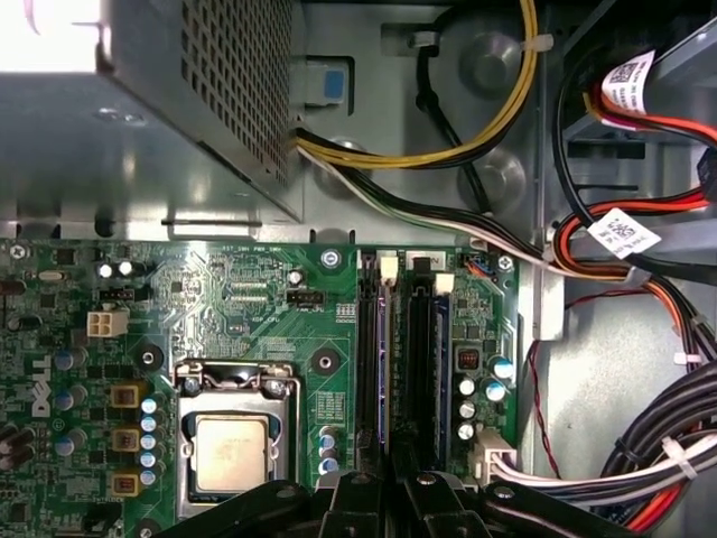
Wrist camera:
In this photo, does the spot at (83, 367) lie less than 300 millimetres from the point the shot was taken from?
yes

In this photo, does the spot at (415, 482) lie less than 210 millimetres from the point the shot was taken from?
yes

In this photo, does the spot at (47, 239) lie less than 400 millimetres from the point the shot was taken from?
yes

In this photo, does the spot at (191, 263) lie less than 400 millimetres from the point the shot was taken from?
yes

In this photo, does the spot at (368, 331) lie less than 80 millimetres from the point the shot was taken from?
no

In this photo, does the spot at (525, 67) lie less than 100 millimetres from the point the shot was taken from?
no

